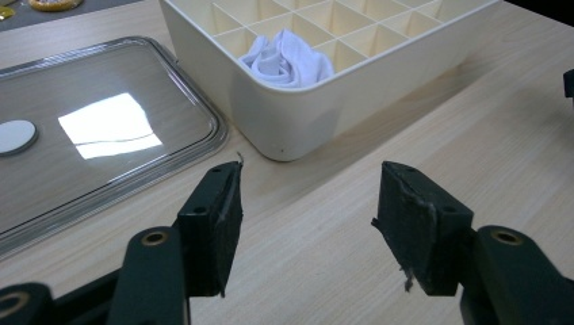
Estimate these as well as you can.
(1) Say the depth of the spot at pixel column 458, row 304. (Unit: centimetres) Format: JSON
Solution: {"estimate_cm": 17.3}
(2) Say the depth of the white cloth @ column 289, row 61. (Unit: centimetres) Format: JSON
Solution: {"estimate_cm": 19.7}
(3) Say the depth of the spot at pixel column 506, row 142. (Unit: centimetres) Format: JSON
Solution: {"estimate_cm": 26.2}
